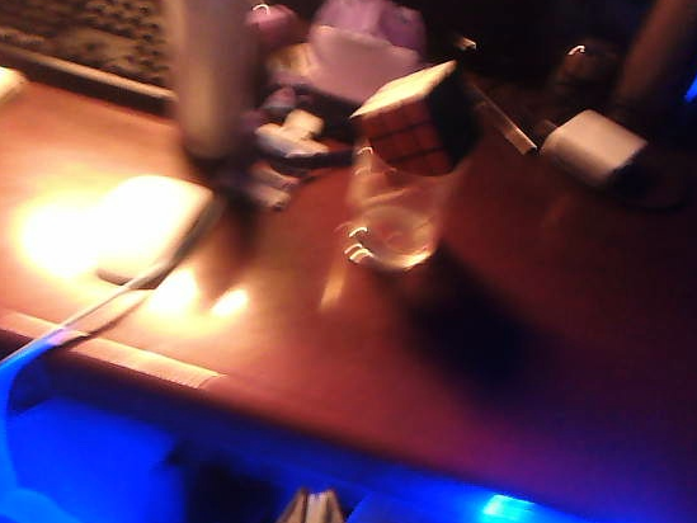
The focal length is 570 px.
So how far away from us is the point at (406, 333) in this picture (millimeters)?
About 412mm from the camera.
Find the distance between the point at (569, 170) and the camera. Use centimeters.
Roughly 60.1cm from the viewpoint.
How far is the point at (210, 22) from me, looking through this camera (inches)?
It's 17.3in away.
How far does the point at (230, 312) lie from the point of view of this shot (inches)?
The point at (230, 312) sits about 15.9in away.
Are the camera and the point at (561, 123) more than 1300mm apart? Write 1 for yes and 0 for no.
0
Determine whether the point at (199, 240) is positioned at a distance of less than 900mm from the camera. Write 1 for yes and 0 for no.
1
